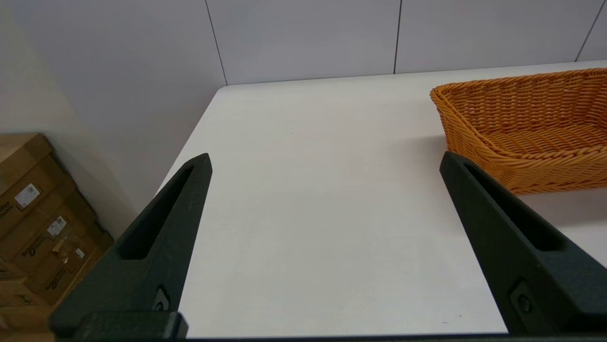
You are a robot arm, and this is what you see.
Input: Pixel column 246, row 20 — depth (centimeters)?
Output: From the lens, pixel column 246, row 20 is about 62.0 centimeters away.
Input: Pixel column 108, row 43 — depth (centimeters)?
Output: From the lens, pixel column 108, row 43 is about 65.9 centimeters away.
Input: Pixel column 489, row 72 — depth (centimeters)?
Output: From the lens, pixel column 489, row 72 is about 66.5 centimeters away.
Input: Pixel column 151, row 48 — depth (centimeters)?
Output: From the lens, pixel column 151, row 48 is about 66.2 centimeters away.
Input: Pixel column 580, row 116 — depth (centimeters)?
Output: From the lens, pixel column 580, row 116 is about 46.4 centimeters away.
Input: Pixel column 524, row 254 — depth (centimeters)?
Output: From the lens, pixel column 524, row 254 is about 7.6 centimeters away.
